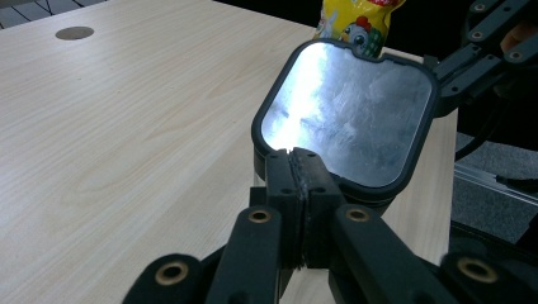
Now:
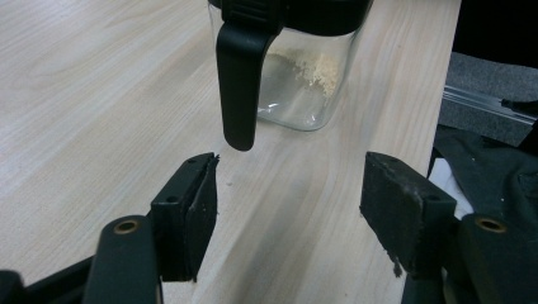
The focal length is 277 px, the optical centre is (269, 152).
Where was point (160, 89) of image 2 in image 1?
[194, 211]
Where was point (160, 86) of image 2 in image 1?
[194, 208]
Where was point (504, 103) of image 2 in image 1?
[498, 179]
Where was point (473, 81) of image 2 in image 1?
[468, 156]
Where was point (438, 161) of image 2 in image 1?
hidden
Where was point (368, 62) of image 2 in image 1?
hidden
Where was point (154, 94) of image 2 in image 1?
[189, 217]
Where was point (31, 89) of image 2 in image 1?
[77, 205]
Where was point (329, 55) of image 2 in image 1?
hidden
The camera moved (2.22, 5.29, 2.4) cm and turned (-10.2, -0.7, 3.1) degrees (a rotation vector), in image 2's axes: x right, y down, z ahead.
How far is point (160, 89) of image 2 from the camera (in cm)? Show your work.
Same point in image 1: (194, 211)
Lens distortion: small
Without the rotation = (194, 211) rotated by (10.2, 0.7, -3.1) degrees = (201, 164)
Shift in y = 164 - 89 = 75 px
Pixels from centre = 164 - 152 = 12 px
Depth = (focal length × move down - pixels from centre × move ahead) / shift = (277 × 5.29 - 12 × 2.4) / 75 = (1465.33 - 28.8) / 75 = 1436.53 / 75 = 19.2 cm
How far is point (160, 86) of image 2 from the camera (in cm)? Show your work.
Same point in image 1: (194, 208)
Lens distortion: small
Without the rotation = (194, 208) rotated by (10.2, 0.7, -3.1) degrees = (201, 162)
Shift in y = 162 - 86 = 76 px
Pixels from centre = 162 - 152 = 10 px
Depth = (focal length × move down - pixels from centre × move ahead) / shift = (277 × 5.29 - 10 × 2.4) / 76 = (1465.33 - 24) / 76 = 1441.33 / 76 = 19.0 cm
